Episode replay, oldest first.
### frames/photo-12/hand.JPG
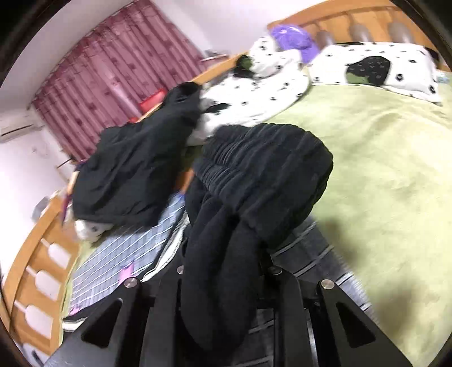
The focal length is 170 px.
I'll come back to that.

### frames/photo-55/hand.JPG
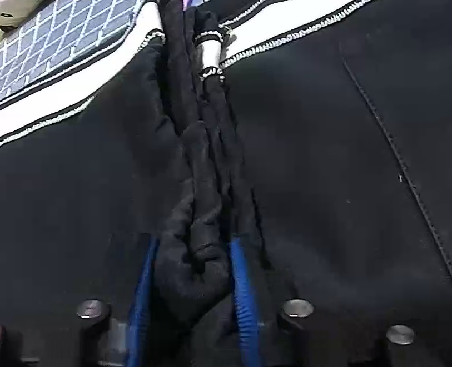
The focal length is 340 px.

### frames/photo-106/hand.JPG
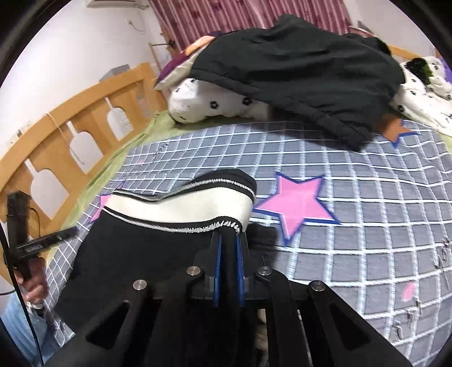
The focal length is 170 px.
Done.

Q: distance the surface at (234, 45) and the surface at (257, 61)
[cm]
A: Close to 11.1 cm.
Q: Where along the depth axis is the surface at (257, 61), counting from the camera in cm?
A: Close to 30.2 cm.
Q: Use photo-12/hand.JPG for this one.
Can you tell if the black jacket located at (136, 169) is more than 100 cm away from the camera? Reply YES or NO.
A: NO
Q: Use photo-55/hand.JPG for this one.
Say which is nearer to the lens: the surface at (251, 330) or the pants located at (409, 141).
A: The surface at (251, 330) is the nearer one.
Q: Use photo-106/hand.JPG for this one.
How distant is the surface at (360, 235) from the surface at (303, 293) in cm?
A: approx 16.4 cm
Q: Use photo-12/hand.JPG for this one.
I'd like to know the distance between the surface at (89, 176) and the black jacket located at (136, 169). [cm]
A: Straight line: 27.4 cm.
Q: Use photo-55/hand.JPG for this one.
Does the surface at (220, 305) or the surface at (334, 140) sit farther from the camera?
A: The surface at (334, 140) is the farther one.
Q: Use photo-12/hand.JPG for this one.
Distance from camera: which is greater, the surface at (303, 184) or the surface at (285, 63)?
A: The surface at (285, 63) is farther.
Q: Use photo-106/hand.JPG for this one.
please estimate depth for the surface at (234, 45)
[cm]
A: Around 33.3 cm.
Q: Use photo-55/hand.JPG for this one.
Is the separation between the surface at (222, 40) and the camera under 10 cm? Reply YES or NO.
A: NO
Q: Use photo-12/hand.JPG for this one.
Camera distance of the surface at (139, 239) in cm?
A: It's about 41.9 cm away.
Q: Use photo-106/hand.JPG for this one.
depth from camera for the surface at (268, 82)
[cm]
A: It's 31.2 cm away.
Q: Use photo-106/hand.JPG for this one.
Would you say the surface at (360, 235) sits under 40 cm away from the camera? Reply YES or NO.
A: YES
